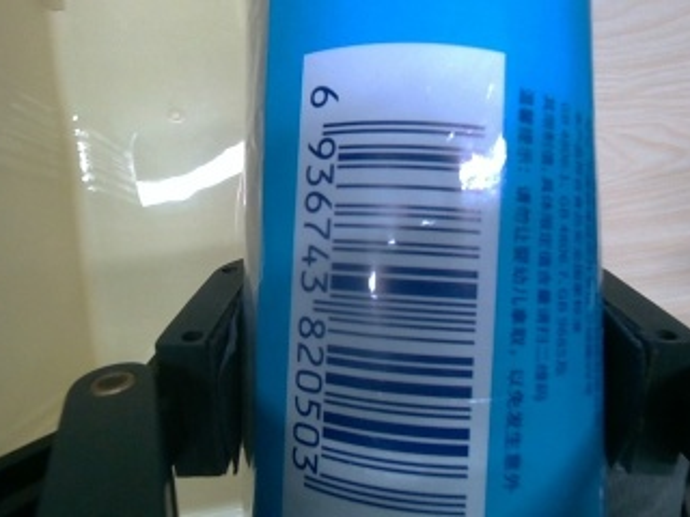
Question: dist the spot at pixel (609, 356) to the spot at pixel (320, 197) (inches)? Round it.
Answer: 2

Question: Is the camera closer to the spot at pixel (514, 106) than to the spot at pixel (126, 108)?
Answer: yep

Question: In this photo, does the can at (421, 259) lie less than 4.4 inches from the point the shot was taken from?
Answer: yep

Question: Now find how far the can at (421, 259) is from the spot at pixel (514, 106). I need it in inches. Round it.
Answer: 1

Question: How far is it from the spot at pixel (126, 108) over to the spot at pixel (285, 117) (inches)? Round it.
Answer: 12

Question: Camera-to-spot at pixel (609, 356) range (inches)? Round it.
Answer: 3

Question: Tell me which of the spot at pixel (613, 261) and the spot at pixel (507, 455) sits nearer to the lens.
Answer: spot at pixel (507, 455)

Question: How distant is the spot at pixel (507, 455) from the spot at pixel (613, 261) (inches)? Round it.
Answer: 15

